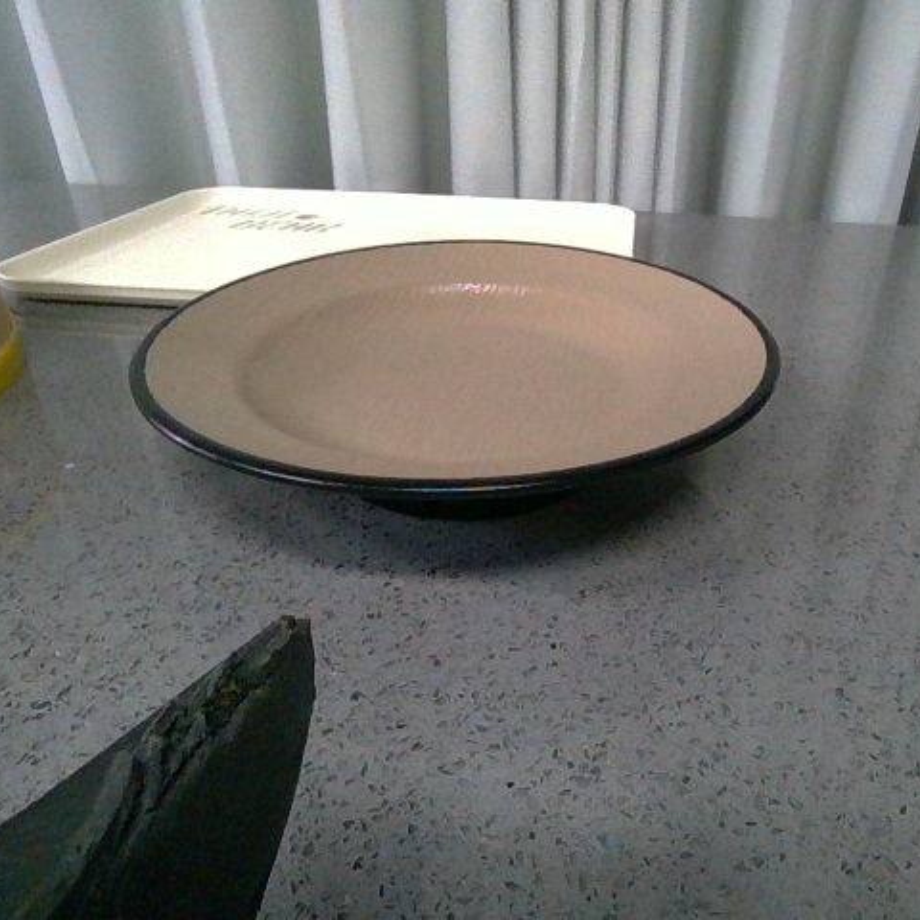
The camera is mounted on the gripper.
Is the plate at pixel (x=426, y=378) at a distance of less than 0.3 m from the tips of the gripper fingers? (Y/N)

Y

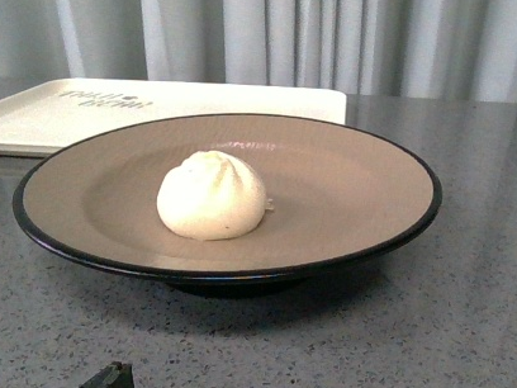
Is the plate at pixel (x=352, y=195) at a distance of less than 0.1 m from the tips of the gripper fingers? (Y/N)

N

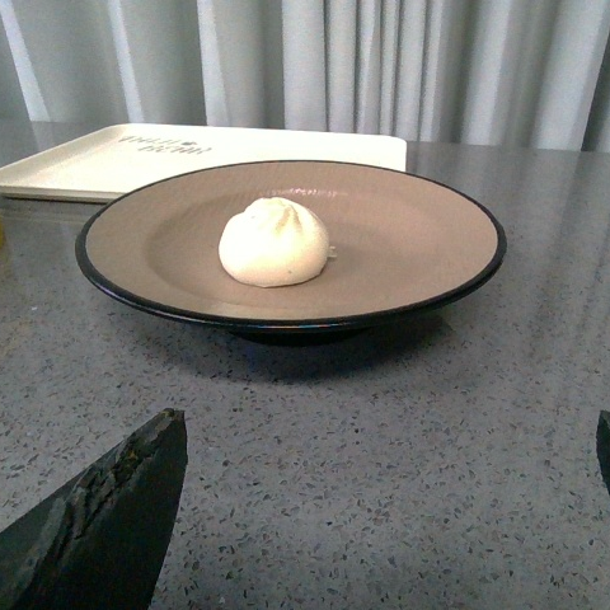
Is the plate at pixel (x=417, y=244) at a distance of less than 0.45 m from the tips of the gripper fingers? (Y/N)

Y

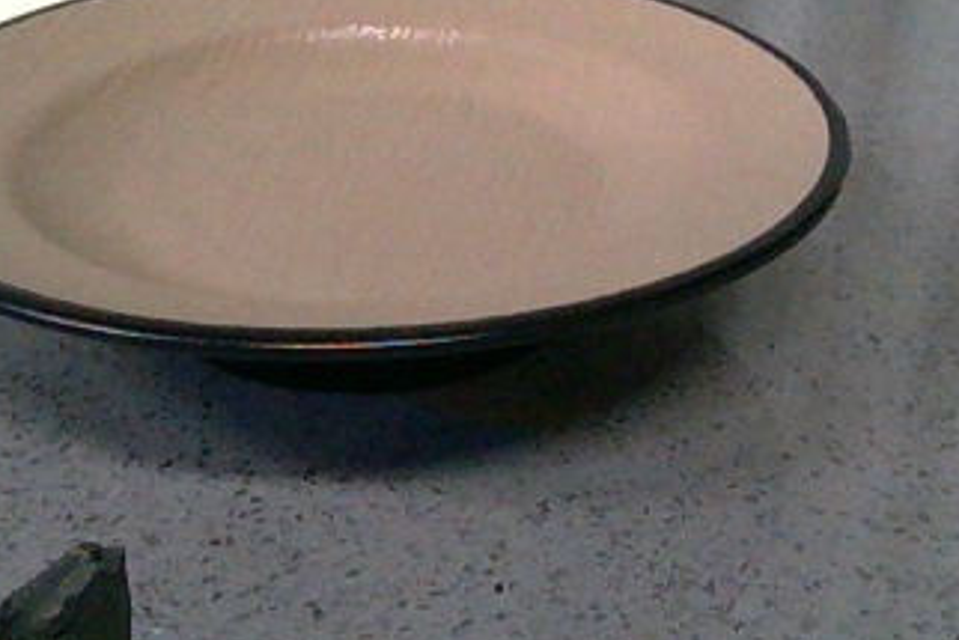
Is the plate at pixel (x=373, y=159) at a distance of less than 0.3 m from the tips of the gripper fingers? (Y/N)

Y

